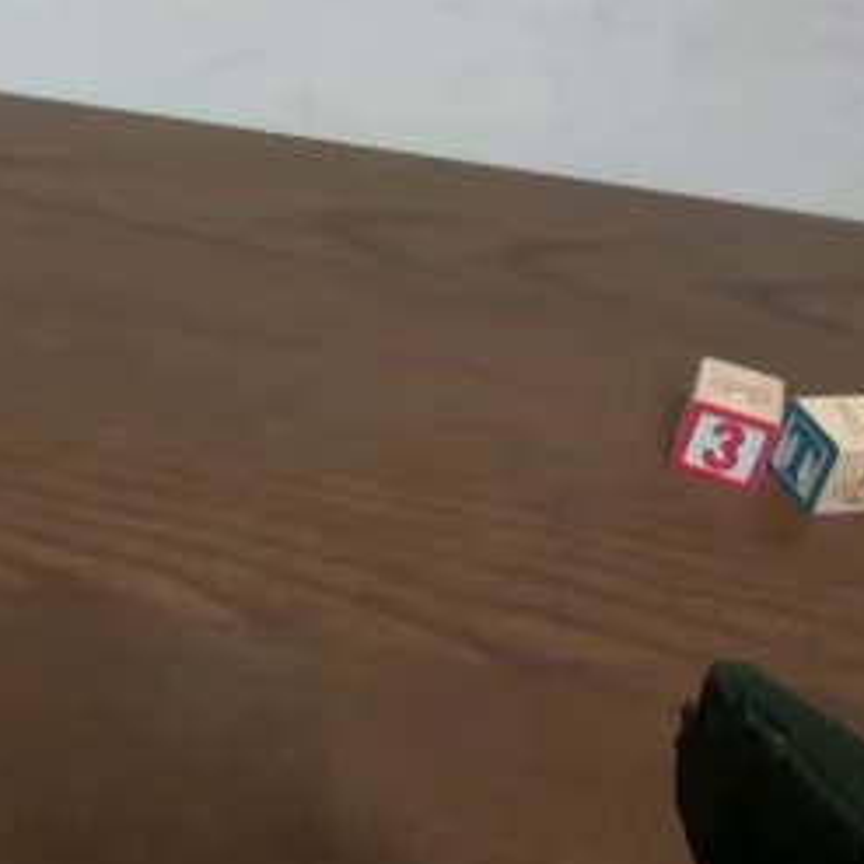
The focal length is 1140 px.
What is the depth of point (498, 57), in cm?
57.6
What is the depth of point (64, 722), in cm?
28.5
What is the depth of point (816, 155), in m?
0.579
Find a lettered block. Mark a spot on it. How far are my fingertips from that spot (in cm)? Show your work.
Where the fingertips would meet: at (263, 719), depth: about 9.5 cm
Lettered block: at (729, 432), depth: about 38.7 cm
Ahead = object depth - fingertip depth = 38.7 - 9.5 = 29.2 cm
Right of the fingertips: about 15.6 cm
Down from the fingertips: about 0.6 cm
Distance = sqrt(ahead^2 + right^2 + down^2) = sqrt(29.2^2 + 15.6^2 + 0.6^2) = 33.1 cm
